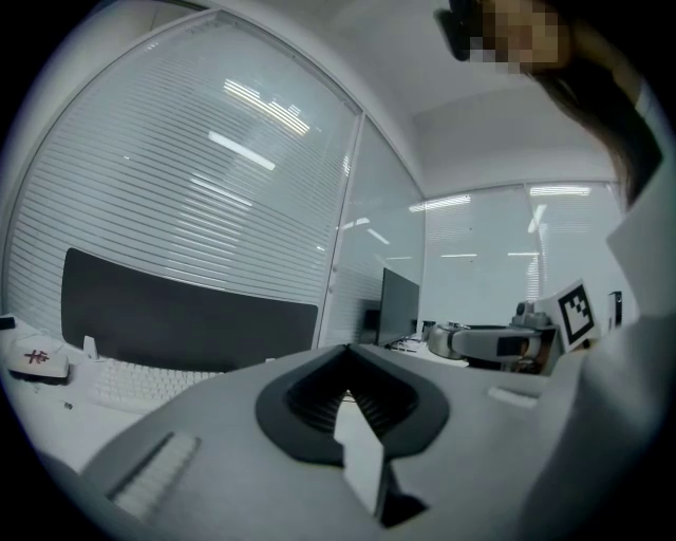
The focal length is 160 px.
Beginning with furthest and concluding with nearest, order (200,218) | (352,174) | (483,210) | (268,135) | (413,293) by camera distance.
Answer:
(483,210), (413,293), (352,174), (268,135), (200,218)

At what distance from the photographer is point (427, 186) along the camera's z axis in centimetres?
161.2

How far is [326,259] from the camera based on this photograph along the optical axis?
672mm

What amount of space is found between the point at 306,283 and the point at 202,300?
0.35 meters

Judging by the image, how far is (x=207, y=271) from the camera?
0.36 metres

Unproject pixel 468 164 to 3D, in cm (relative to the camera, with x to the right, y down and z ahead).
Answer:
(141.7, -117.1, 128.5)

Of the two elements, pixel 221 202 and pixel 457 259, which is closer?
pixel 221 202

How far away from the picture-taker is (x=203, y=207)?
0.35 metres

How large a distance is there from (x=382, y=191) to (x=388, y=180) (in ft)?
0.54

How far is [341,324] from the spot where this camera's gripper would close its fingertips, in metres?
0.66

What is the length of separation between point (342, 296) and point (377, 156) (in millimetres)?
1013

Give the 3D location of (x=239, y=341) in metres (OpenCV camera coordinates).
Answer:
(-0.286, 0.204, 0.379)

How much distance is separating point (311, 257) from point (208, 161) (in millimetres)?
483

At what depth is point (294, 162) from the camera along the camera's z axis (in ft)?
1.82

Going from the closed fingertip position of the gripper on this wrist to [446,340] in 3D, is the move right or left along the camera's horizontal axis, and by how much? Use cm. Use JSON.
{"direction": "right", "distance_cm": 10.7}

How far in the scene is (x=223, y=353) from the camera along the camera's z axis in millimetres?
345

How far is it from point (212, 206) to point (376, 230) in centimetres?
83.0

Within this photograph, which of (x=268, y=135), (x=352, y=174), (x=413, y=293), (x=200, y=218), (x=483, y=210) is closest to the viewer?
(x=200, y=218)

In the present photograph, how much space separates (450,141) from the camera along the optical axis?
1438 millimetres

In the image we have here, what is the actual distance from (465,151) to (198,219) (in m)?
2.42

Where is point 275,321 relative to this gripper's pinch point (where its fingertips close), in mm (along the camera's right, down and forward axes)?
(-213, 110, 350)

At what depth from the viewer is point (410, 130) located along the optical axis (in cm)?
156.6

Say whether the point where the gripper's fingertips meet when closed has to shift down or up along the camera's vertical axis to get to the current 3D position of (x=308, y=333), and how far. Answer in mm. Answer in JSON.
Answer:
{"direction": "down", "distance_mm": 181}

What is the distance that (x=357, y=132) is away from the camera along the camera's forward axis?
838mm

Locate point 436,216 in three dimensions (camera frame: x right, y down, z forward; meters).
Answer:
(1.075, -0.600, 1.578)

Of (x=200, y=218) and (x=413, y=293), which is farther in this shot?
(x=413, y=293)

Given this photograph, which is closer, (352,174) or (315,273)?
(315,273)
